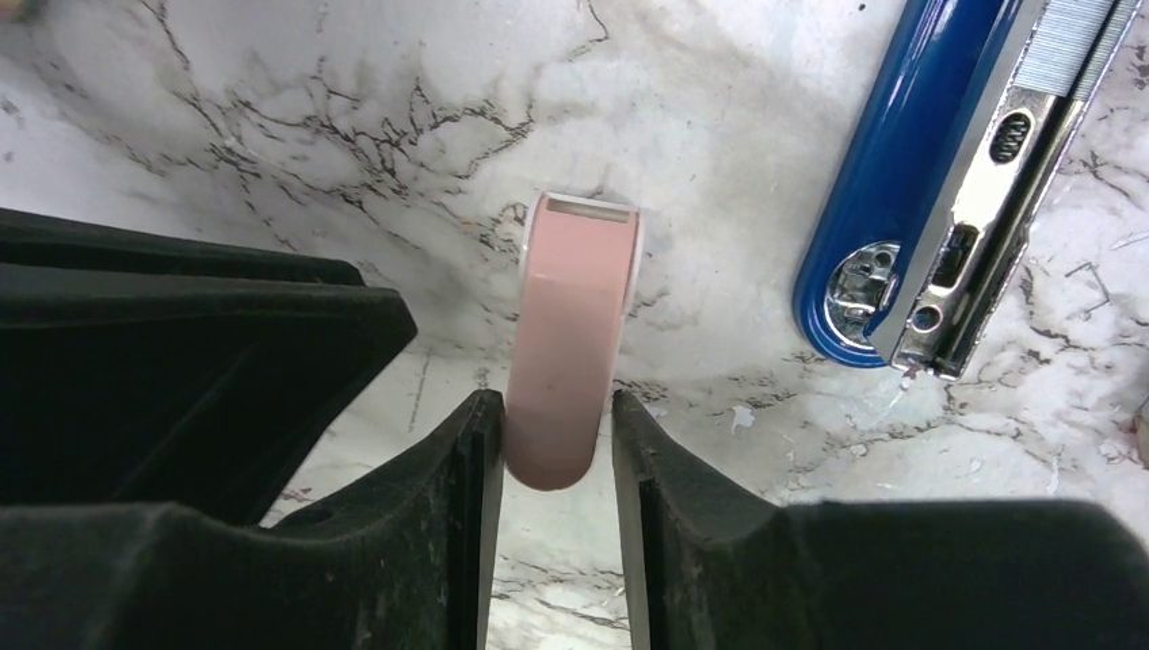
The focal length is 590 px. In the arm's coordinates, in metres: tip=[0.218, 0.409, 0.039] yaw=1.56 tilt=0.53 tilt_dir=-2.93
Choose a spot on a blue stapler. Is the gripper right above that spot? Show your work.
Blue stapler: at (995, 67)
Where the gripper would land: (557, 402)
Error right in the image: about 0.085 m
Error up in the image: about 0.077 m
Image right, in the arm's axes = (cos(yaw), sin(yaw)) = (cos(1.56), sin(1.56)) = (0.011, 1.000)
Image up, in the arm's axes = (-sin(yaw), cos(yaw)) = (-1.000, 0.011)
Move = error right * image right + error up * image up = 0.085 * (0.011, 1.000) + 0.077 * (-1.000, 0.011) = (-0.076, 0.086) m
Goal = tip + move = (0.218, 0.409) + (-0.076, 0.086) = (0.142, 0.495) m
Distance to move = sqrt((-0.076)^2 + 0.086^2) = 0.115 m
Lined up (within 0.02 m)? 0.115 >= 0.02, so no
